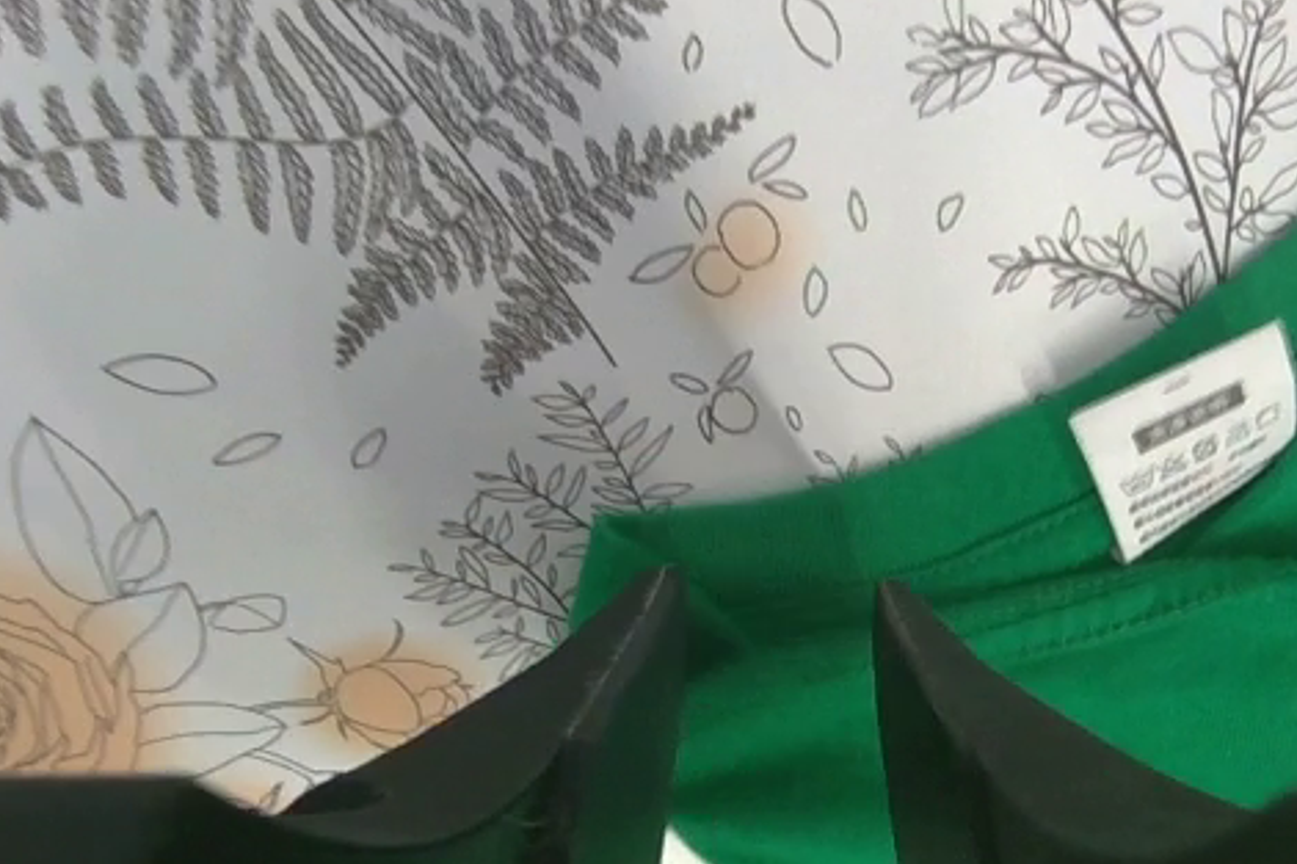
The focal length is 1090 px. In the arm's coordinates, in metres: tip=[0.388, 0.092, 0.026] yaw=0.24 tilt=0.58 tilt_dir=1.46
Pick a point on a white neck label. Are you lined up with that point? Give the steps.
White neck label: pixel (1187, 434)
Where the gripper would land: (755, 574)
Gap right in the image ≈ 0.060 m
Gap up in the image ≈ 0.021 m
Image right, in the arm's axes = (cos(yaw), sin(yaw)) = (cos(0.24), sin(0.24)) = (0.971, 0.238)
Image up, in the arm's axes = (-sin(yaw), cos(yaw)) = (-0.238, 0.971)
Move = gap right × image right + gap up × image up = 0.060 × (0.971, 0.238) + 0.021 × (-0.238, 0.971) = (0.053, 0.035) m
New position = tip + move = (0.388, 0.092) + (0.053, 0.035) = (0.441, 0.127) m
Distance to move = √(0.053² + 0.035²) = 0.064 m
Lined up (within 0.02 m)? 0.064 ≥ 0.02, so no
